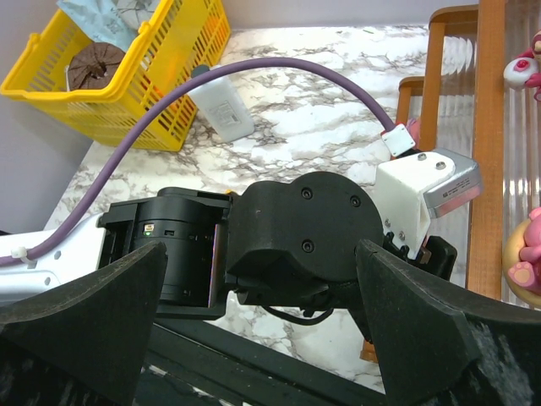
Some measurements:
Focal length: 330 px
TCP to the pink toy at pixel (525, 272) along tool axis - 1.3 cm
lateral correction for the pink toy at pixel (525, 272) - Right
